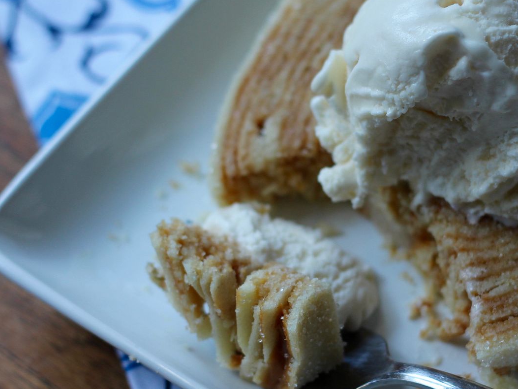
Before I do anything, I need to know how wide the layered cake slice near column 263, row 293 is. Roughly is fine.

Something like 4 cm.

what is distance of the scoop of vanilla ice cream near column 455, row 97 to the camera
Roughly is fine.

Looks like 19 cm.

